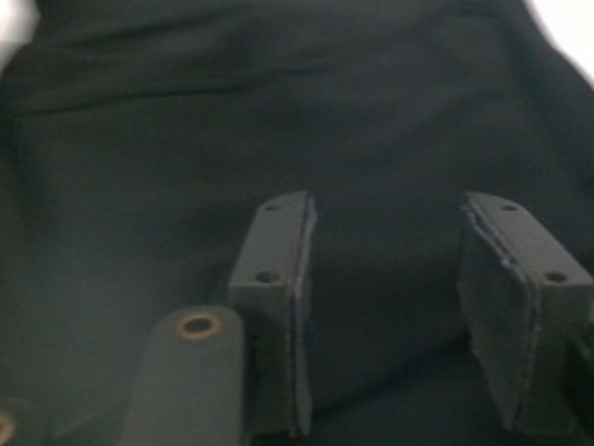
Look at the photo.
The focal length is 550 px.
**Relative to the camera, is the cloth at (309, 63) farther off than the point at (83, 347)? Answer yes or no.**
Yes

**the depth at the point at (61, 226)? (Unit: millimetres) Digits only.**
168

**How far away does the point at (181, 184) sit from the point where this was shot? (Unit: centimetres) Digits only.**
17.5

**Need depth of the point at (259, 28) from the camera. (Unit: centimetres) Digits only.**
21.7

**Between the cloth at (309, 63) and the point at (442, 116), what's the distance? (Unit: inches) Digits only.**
2.1

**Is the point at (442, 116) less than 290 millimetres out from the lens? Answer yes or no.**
Yes

